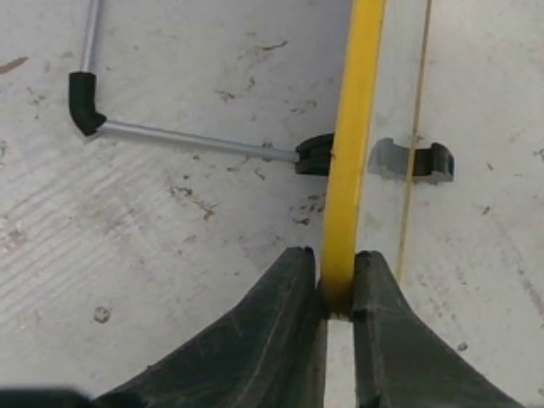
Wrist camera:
From where the picture was taken, pixel column 482, row 278 is about 14 in away.
Taking depth into account, pixel column 21, row 97 and pixel column 133, row 65 are 2 in apart.
The straight-line distance between pixel column 124, row 38 and pixel column 75, row 261 is 4 in.
In this image, the depth of pixel column 124, row 38 is roughly 13 in.
The camera sees pixel column 21, row 97 at a depth of 12 in.
Measured from the camera, pixel column 534, row 398 is 14 in away.
